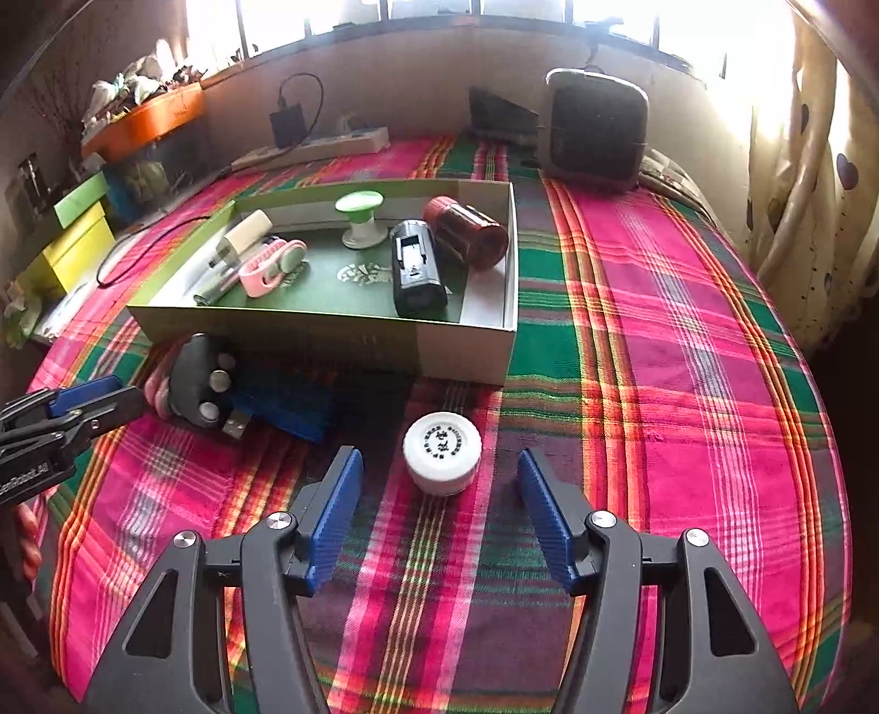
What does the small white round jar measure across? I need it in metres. 0.027
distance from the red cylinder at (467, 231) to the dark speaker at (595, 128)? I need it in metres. 0.231
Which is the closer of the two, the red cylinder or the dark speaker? red cylinder
